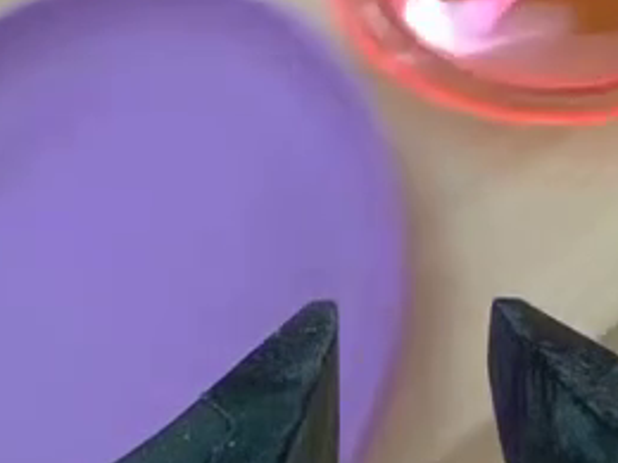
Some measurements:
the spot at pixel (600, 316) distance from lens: 19.2 centimetres.
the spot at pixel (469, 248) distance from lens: 20.9 centimetres.
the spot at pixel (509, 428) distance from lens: 9.5 centimetres.
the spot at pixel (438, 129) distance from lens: 22.3 centimetres.
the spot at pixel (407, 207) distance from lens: 21.8 centimetres.
